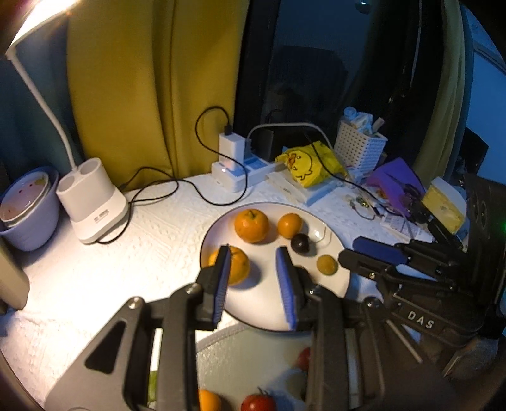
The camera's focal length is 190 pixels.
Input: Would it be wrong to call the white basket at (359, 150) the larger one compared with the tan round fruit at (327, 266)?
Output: No.
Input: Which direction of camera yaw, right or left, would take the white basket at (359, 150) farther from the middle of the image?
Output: Left.
